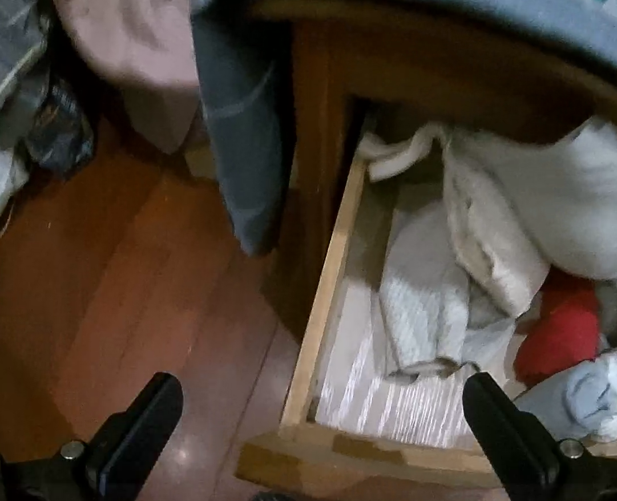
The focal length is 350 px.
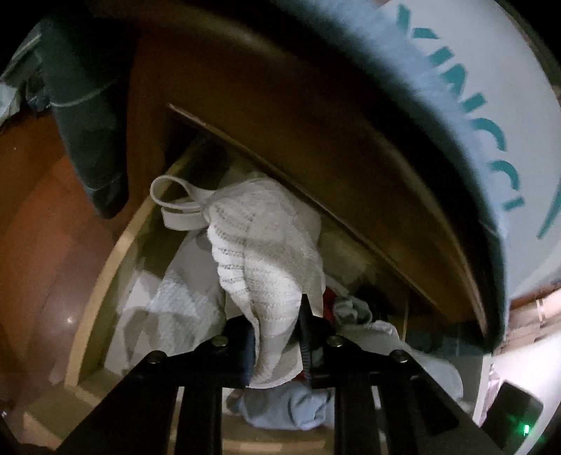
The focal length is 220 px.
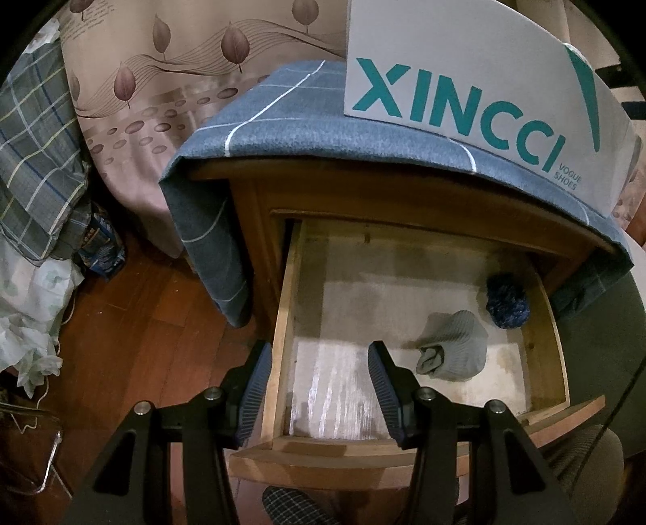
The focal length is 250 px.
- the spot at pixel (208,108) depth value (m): 0.387
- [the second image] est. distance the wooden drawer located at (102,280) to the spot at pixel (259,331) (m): 0.108
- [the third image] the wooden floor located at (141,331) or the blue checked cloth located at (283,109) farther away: wooden floor
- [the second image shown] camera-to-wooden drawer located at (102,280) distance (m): 0.106
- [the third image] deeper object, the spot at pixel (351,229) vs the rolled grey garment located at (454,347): spot at pixel (351,229)
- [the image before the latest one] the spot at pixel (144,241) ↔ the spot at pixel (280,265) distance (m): 0.124
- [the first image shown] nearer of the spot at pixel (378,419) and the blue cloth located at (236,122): blue cloth located at (236,122)
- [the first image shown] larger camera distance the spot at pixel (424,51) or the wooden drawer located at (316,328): wooden drawer located at (316,328)
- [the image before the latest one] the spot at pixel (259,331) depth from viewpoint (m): 0.095
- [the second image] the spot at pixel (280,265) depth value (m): 0.105
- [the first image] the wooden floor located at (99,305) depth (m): 0.582
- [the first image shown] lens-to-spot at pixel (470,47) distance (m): 0.114
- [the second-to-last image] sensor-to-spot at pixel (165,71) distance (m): 0.075
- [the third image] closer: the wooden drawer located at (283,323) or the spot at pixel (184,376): wooden drawer located at (283,323)
